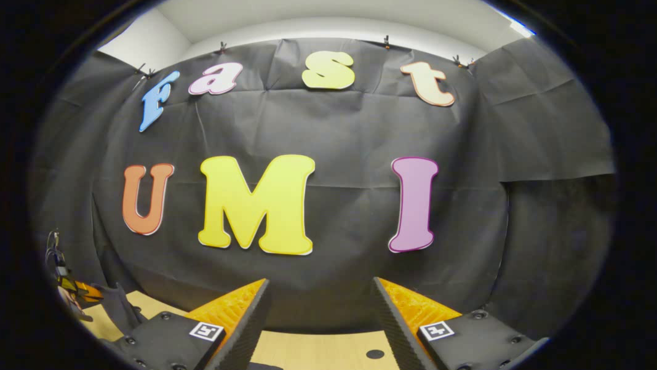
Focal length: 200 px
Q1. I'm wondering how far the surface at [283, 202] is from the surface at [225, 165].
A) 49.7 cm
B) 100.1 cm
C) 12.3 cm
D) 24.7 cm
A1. D

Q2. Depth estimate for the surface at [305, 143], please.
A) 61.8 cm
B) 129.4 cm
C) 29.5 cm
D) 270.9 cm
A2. A

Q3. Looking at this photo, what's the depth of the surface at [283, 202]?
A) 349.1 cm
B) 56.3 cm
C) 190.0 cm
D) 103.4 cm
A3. B

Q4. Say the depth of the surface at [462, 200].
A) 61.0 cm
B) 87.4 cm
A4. A

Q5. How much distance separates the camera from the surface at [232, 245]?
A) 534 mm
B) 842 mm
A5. A

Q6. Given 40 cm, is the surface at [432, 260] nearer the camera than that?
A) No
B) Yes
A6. A

